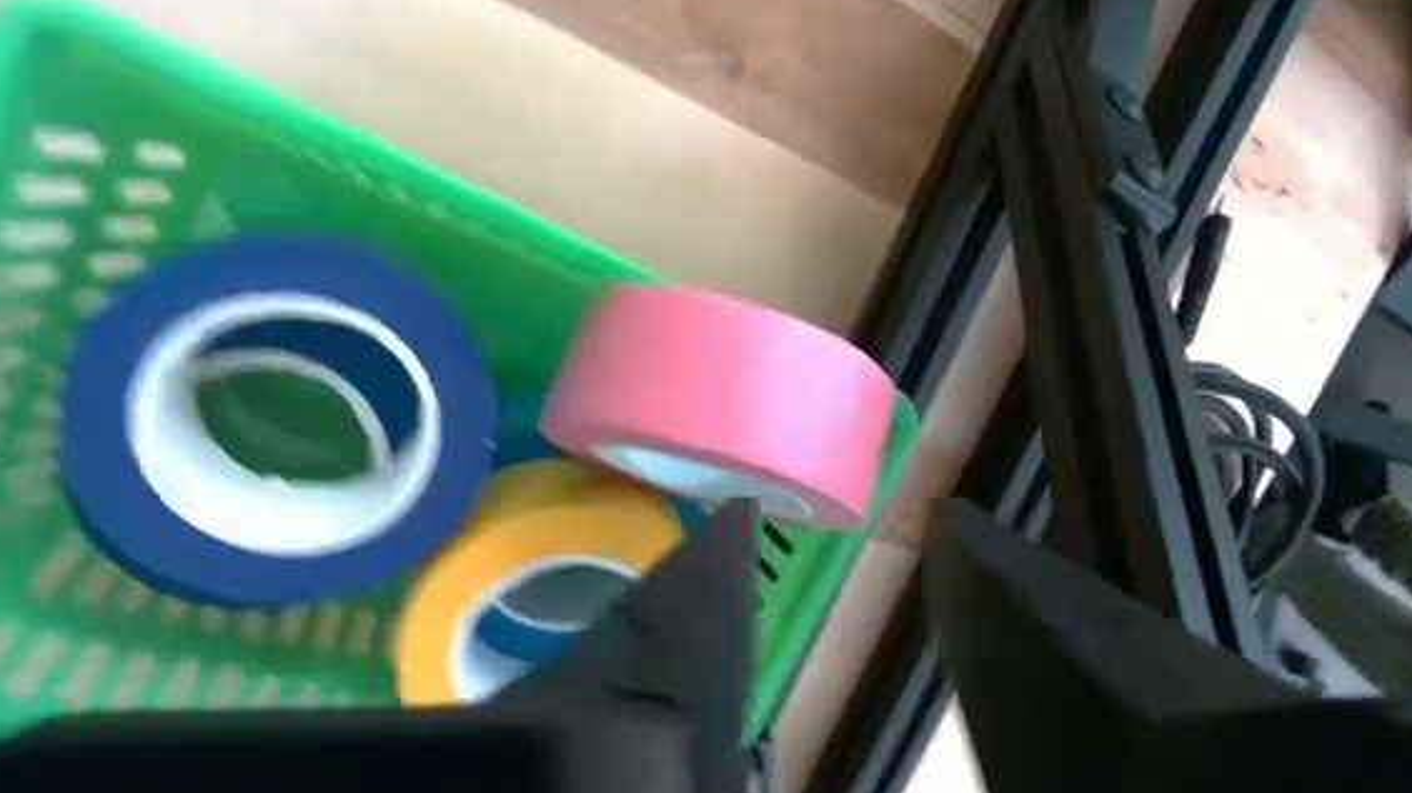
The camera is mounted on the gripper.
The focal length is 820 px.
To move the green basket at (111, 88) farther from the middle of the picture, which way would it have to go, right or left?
Left.
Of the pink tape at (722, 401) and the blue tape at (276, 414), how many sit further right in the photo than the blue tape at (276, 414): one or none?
One.
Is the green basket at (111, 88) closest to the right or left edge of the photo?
Left.
